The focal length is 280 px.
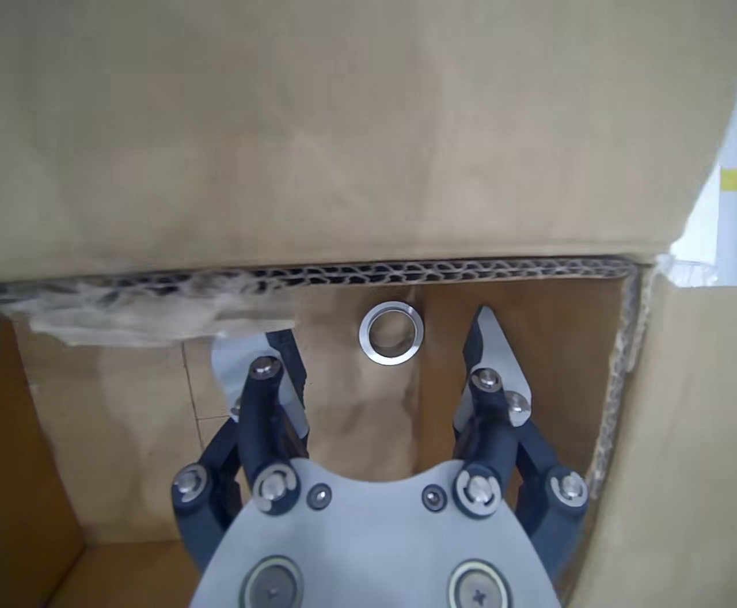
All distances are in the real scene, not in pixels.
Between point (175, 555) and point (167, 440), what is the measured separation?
0.342 ft

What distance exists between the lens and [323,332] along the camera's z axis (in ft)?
0.672

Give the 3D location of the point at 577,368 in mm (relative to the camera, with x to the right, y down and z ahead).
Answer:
(63, 20, 83)

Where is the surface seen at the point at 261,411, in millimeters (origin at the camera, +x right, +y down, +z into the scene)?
(-32, 31, 77)

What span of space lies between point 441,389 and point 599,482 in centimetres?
10.9

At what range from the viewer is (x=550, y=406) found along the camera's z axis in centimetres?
9.2

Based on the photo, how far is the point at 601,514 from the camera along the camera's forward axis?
0.076m

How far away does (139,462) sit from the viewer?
19.8 cm

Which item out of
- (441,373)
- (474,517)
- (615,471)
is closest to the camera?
(474,517)

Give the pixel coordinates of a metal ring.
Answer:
[363,335]

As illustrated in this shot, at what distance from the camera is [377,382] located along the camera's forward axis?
219mm

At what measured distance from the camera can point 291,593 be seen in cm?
4.6

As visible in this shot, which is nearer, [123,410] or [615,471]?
[615,471]

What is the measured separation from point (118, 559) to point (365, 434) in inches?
9.18

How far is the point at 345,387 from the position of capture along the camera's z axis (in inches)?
8.49

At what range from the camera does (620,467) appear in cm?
7.2

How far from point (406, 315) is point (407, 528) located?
15.8 cm

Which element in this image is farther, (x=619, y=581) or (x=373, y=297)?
(x=373, y=297)
